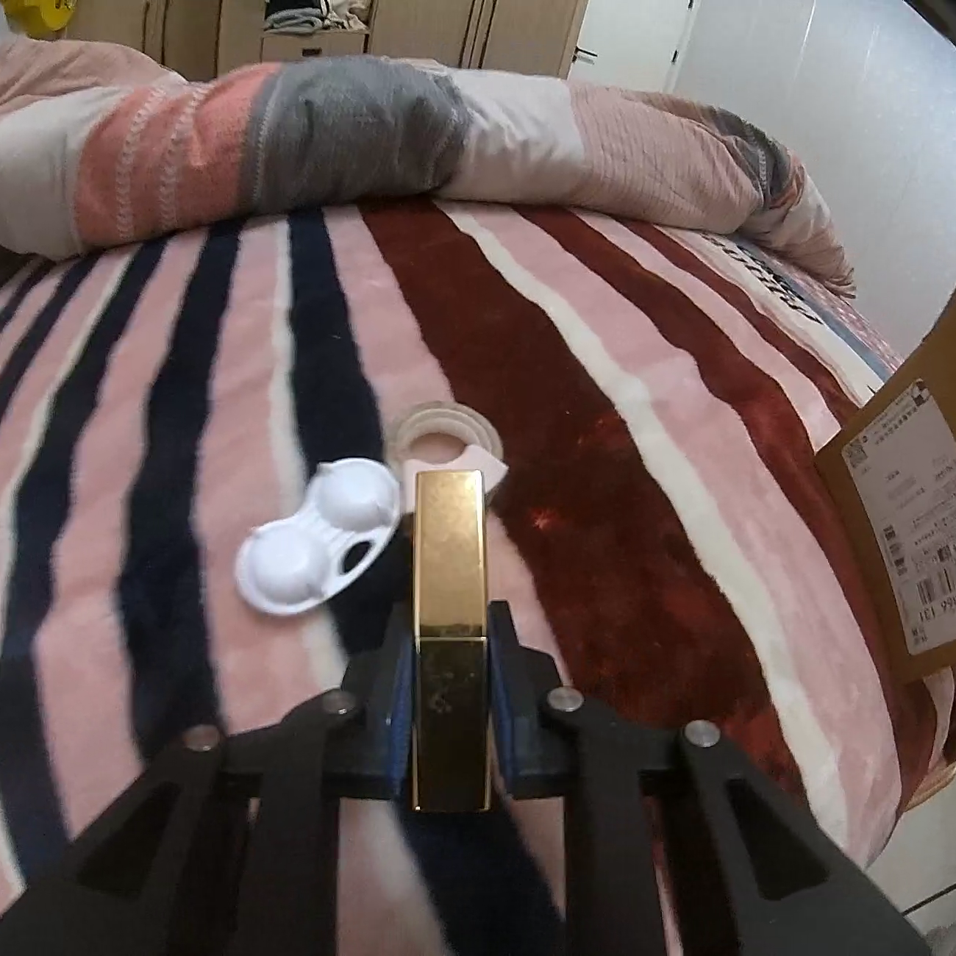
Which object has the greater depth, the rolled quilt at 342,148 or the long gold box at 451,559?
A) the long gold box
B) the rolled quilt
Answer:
B
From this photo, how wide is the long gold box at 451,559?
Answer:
19mm.
